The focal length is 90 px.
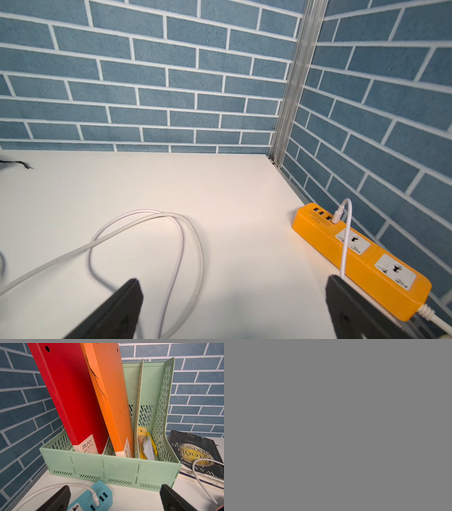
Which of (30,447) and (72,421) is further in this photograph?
(30,447)

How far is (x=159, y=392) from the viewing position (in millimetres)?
350

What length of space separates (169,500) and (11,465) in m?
0.36

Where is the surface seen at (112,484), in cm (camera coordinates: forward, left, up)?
(24.0, 0.0, -14.4)

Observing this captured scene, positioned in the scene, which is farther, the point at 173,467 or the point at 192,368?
the point at 192,368

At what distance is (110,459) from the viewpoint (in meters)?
0.21

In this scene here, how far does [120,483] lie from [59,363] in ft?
0.91

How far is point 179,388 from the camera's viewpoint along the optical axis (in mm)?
389

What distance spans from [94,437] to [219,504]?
0.33 metres

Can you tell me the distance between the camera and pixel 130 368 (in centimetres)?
33.6

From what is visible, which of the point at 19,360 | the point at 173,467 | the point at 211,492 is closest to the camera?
the point at 173,467

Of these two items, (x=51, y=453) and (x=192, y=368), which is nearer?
(x=51, y=453)

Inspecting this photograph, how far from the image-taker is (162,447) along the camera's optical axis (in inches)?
11.05

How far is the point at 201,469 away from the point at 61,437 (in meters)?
0.42

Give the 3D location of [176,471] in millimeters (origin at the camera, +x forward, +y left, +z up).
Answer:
(186, -134, -88)

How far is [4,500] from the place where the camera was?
0.23 metres

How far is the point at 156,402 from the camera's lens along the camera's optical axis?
36.9 centimetres

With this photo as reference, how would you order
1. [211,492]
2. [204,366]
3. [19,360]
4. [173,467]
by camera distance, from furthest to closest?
[204,366], [19,360], [211,492], [173,467]

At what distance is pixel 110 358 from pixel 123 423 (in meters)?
0.13

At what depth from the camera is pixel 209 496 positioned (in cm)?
19.6

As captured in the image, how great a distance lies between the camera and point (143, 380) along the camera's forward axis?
0.35 meters

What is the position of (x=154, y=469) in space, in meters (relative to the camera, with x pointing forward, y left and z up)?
(0.194, -0.093, -0.086)

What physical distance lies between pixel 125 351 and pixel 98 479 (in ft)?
1.35
